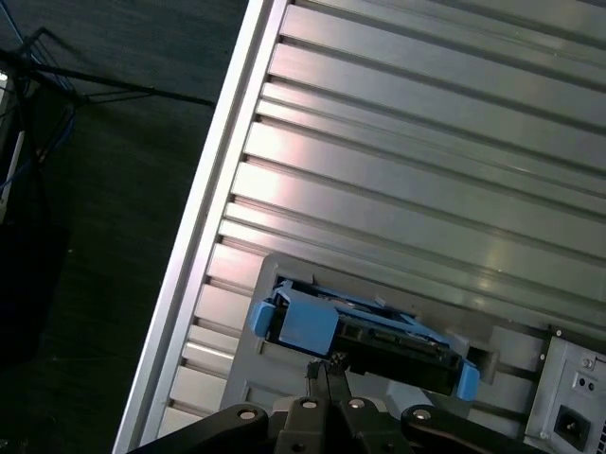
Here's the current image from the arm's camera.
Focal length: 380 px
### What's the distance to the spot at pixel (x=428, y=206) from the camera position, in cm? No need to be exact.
Roughly 35 centimeters from the viewpoint.

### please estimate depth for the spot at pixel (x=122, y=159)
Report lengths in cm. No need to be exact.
The spot at pixel (x=122, y=159) sits about 118 centimeters away.

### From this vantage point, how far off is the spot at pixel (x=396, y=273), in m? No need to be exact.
Maybe 0.35 meters.

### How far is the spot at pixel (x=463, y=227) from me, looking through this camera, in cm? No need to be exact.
I'd estimate 35 centimeters.

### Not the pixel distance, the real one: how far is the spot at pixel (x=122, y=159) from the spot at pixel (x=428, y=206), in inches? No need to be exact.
43 inches or so.

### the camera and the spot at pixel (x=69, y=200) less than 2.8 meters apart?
Yes.

